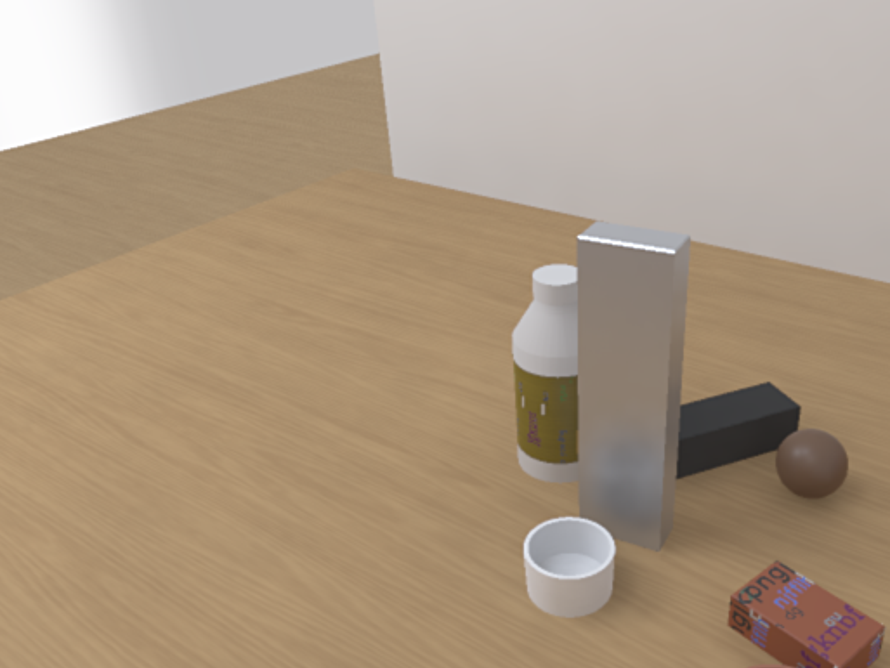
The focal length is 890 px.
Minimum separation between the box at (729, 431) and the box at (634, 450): 36 mm
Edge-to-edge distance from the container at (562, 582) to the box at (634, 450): 21 mm
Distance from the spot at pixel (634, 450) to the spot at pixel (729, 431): 109 mm
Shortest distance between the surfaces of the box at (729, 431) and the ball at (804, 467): 22 mm
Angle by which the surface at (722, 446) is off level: 90°
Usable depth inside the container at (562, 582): 24 mm
